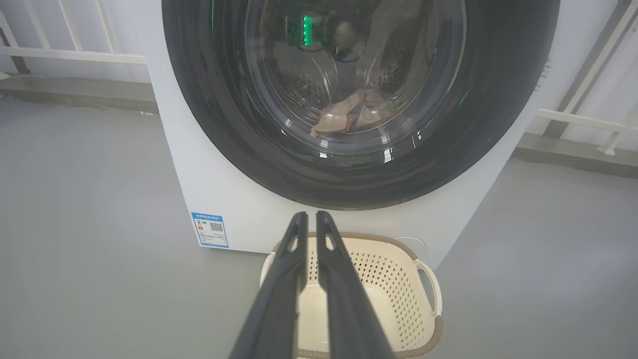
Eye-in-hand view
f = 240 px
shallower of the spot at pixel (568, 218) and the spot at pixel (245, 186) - The spot at pixel (245, 186).
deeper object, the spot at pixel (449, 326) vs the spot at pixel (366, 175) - The spot at pixel (449, 326).
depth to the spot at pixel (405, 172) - 0.402 metres.
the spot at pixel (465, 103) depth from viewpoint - 0.340 metres.
